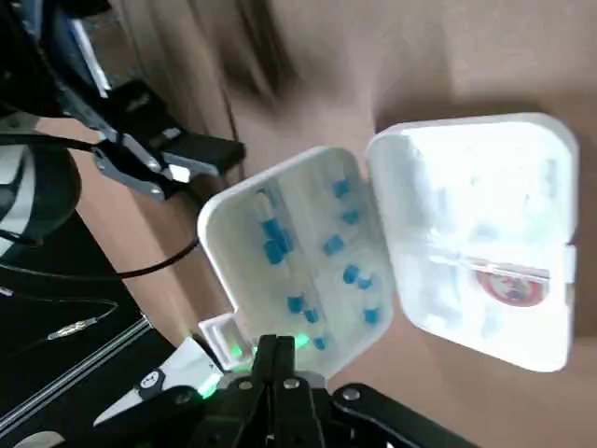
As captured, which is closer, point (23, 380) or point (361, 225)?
point (361, 225)

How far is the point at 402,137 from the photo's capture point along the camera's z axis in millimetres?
145

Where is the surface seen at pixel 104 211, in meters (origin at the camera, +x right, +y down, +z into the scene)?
(-0.414, -0.030, 0.763)

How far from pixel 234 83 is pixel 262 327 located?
0.498ft

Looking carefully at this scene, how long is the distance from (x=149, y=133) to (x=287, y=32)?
0.301 ft

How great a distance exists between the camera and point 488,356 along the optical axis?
195mm

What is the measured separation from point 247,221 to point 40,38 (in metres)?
0.144

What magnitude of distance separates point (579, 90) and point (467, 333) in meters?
0.113

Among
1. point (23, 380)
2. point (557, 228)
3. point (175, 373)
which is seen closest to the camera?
point (557, 228)

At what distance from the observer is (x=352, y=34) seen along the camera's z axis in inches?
6.04

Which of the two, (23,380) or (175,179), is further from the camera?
(23,380)

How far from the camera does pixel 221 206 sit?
148 mm

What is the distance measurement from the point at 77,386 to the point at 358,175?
4.462 feet

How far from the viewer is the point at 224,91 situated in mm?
240

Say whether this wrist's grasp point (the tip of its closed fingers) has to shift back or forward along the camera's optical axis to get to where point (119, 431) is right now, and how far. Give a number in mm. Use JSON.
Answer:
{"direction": "back", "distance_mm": 68}

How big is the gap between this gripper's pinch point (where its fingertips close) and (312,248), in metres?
0.049

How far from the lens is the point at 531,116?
0.376 ft

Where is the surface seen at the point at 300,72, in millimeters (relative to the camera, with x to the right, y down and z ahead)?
(1, -78, 184)

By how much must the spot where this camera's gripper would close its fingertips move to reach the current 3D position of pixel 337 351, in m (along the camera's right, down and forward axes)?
(0.028, 0.009, 0.027)

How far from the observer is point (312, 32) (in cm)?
16.7

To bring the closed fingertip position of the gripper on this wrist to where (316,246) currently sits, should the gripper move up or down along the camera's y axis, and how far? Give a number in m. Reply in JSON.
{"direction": "up", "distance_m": 0.045}

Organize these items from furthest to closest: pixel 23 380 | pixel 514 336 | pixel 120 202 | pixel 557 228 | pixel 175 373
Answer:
pixel 23 380, pixel 175 373, pixel 120 202, pixel 514 336, pixel 557 228

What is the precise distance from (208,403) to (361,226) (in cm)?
11.0

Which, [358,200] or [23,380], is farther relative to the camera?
[23,380]

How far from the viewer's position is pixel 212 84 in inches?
9.66

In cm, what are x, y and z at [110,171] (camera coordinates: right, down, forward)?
(-11.9, -3.4, 22.7)

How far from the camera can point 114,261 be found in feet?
3.583
